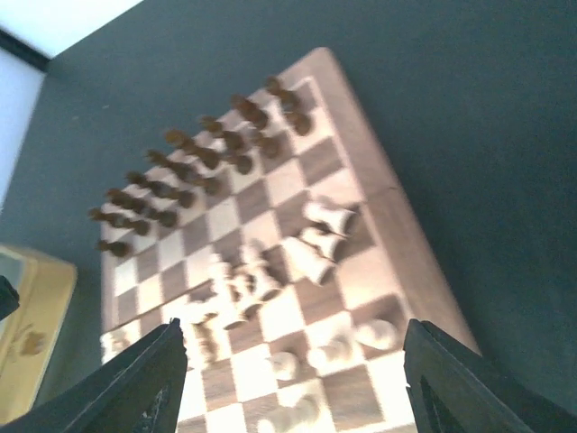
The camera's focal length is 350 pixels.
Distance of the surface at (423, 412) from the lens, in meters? 0.081 meters
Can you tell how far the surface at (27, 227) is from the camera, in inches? 21.2 inches
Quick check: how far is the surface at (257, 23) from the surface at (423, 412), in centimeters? 39.5 centimeters
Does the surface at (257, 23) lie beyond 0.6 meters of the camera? no
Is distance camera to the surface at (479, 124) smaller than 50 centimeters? yes
